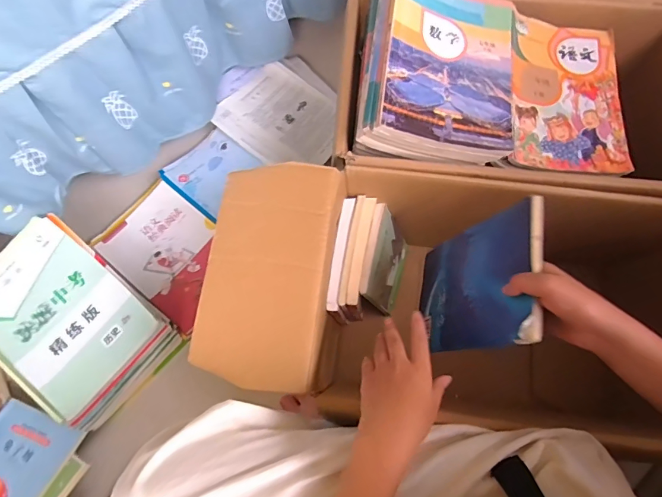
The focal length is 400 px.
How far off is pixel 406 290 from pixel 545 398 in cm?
32.5

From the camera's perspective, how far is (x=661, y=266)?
1.838ft

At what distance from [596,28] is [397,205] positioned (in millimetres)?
438

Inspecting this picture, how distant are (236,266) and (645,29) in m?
0.748

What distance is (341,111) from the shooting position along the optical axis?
578 mm

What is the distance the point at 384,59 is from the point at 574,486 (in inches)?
20.49

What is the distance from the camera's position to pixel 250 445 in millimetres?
388

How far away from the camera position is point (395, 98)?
513mm

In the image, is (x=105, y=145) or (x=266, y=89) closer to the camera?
(x=105, y=145)

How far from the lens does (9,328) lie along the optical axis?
69.5cm

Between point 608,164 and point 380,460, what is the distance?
0.519m

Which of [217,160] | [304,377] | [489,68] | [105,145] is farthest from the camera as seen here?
[217,160]

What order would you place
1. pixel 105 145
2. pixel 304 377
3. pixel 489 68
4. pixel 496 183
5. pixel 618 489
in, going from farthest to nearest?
1. pixel 105 145
2. pixel 489 68
3. pixel 496 183
4. pixel 304 377
5. pixel 618 489

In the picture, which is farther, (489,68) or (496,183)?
(489,68)

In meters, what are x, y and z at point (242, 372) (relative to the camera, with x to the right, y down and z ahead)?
(-0.098, 0.140, 0.464)

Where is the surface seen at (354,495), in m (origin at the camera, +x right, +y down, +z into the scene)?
(0.020, 0.198, 0.321)

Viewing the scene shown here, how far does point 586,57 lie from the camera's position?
0.609 m

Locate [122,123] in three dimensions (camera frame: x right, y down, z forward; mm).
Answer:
(-368, -223, 745)

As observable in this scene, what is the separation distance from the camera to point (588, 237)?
0.659 m

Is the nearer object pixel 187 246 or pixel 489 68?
pixel 489 68

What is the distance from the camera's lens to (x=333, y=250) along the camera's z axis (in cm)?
57.6

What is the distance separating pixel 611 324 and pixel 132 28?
75.2 centimetres

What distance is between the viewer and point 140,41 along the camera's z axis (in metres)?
0.671
